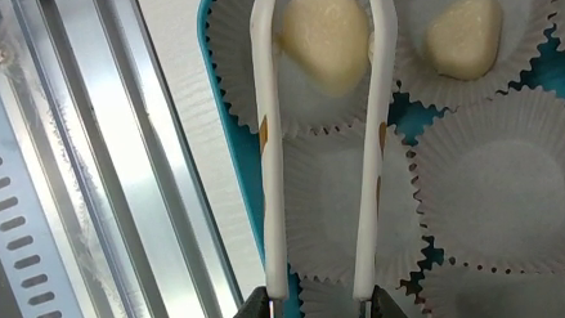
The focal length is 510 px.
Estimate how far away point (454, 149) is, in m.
0.19
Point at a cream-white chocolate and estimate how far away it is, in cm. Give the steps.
Location: (463, 36)
Opposite edges: (425, 36), (500, 36)
Size in the image = 500 − 425 = 75 px
Physical size ≈ 2.8 cm
Distance = focal length × physical size ÷ size in the image = 510 × 2.8 ÷ 75 = 19.0 cm
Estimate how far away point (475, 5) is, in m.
0.19
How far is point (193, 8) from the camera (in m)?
0.23
